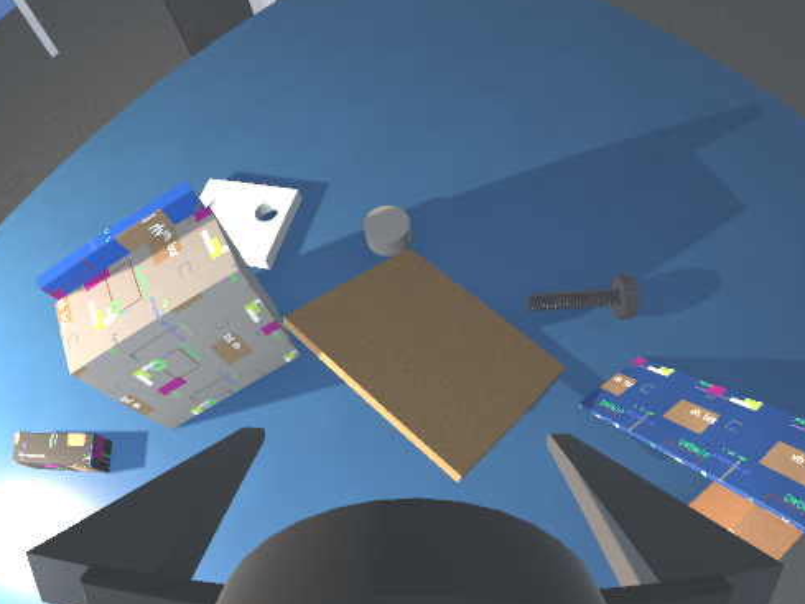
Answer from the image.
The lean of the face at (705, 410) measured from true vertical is 41°.
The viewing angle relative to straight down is 28°.
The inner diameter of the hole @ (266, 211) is 0.025 meters.
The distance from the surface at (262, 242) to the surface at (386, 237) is 0.122 meters.
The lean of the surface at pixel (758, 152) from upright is 90°.
